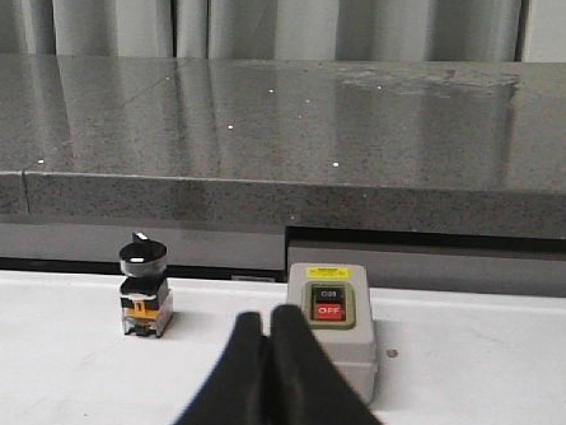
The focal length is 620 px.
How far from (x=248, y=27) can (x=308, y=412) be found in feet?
3.507

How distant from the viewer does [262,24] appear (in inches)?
43.18

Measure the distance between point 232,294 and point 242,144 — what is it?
159 millimetres

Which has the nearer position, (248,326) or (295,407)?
(295,407)

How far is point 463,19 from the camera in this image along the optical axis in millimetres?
1059

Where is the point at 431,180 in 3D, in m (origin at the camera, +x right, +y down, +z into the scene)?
(0.122, -0.027, 0.519)

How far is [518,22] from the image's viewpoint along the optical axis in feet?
3.430

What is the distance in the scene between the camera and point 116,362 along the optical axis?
1.456ft

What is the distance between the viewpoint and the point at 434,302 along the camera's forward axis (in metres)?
0.526

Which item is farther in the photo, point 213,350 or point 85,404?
point 213,350

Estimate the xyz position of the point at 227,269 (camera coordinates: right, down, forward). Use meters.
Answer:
(-0.050, 0.051, 0.561)

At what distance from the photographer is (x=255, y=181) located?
513 millimetres

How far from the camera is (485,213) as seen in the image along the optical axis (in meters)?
0.503

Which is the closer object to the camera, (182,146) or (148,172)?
(148,172)

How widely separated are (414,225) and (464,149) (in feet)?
0.427

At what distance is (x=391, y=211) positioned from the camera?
510 millimetres

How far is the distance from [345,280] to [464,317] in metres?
0.118

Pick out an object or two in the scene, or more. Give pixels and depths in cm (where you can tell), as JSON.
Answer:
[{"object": "yellow label", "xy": [328, 272], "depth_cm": 46.0}, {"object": "orange band", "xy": [143, 309]}]
